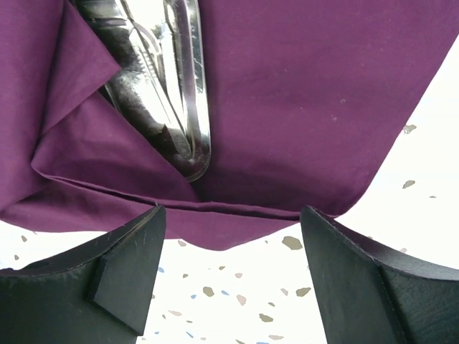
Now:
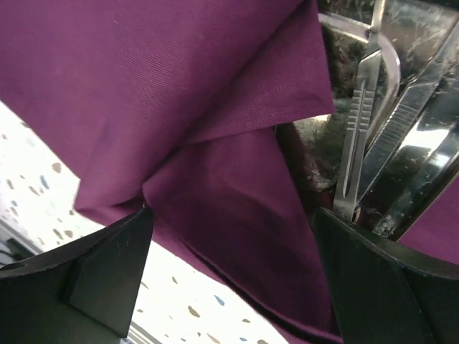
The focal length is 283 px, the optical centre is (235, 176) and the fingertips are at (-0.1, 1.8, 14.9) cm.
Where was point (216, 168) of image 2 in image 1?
[81, 136]
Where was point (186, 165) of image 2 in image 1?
[58, 140]
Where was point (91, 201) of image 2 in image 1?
[3, 202]
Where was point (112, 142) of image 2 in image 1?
out of view
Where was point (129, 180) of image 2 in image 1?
[20, 164]
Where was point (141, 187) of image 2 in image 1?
[30, 166]
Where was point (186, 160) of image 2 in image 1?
[57, 137]
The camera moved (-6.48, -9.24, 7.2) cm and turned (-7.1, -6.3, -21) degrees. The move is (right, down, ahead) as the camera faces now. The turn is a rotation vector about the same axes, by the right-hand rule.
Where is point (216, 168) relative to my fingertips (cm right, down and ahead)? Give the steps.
Same point in image 1: (81, 136)
Lens distortion: small
Without the rotation = (81, 136) rotated by (7.1, 6.3, 21) degrees = (144, 56)
Disparity in y = 56 - 168 = -112 px
Pixels from centre = 56 - 176 = -120 px
Depth = (focal length × move down - pixels from centre × move ahead) / disparity = (283 × (-9.24) - (-120) × 7.2) / (-112) = (-2614.92 - (-864)) / (-112) = -1750.92 / (-112) = 15.6 cm
Right of the camera = (x - centre x) × depth / focal length = (216 - 235) × 15.6 / 283 = -1.0 cm
Down from the camera = (y - centre y) × depth / focal length = (168 - 176) × 15.6 / 283 = -0.4 cm
Offset = (right, down, depth) - fingertips = (-1.0, -0.4, 15.6) - (-0.1, 1.8, 14.9) = (-0.9, -2.2, 0.7) cm
Between the fingers? no
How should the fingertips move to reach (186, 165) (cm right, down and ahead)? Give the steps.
Same point in image 1: (58, 140)
Lens distortion: small
Without the rotation = (58, 140) rotated by (7.1, 6.3, 21) degrees = (122, 52)
Disparity in y = 52 - 165 = -113 px
Pixels from centre = 52 - 176 = -124 px
Depth = (focal length × move down - pixels from centre × move ahead) / disparity = (283 × (-9.24) - (-124) × 7.2) / (-113) = (-2614.92 - (-892.8)) / (-113) = -1722.12 / (-113) = 15.2 cm
Right of the camera = (x - centre x) × depth / focal length = (186 - 235) × 15.2 / 283 = -2.6 cm
Down from the camera = (y - centre y) × depth / focal length = (165 - 176) × 15.2 / 283 = -0.6 cm
Offset = (right, down, depth) - fingertips = (-2.6, -0.6, 15.2) - (-0.1, 1.8, 14.9) = (-2.5, -2.4, 0.3) cm
Between the fingers? no
